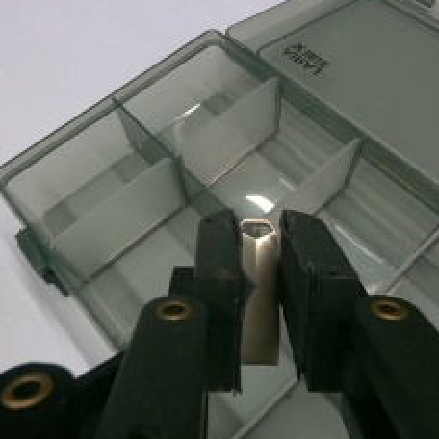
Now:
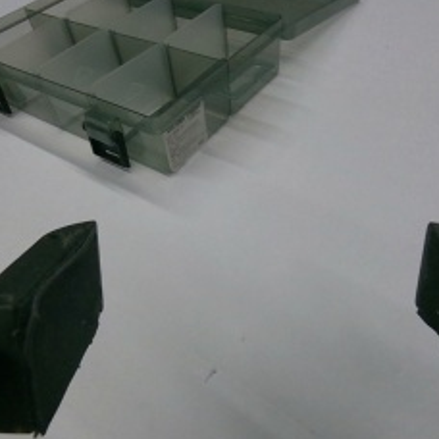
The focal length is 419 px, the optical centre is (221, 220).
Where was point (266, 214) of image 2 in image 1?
out of view
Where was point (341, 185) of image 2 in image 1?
out of view
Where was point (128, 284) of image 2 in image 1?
out of view
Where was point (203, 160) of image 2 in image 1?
out of view
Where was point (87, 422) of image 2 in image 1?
out of view
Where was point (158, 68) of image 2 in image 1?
hidden
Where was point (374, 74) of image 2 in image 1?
out of view
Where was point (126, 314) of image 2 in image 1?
out of view
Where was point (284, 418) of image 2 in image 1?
out of view
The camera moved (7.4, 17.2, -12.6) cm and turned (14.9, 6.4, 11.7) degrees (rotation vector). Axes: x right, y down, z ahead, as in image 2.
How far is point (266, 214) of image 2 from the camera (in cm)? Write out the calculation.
Same point in image 1: out of view, so can't triangulate
Depth: about 21.5 cm
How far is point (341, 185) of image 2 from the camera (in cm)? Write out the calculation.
Same point in image 1: out of view, so can't triangulate
Depth: about 22.4 cm
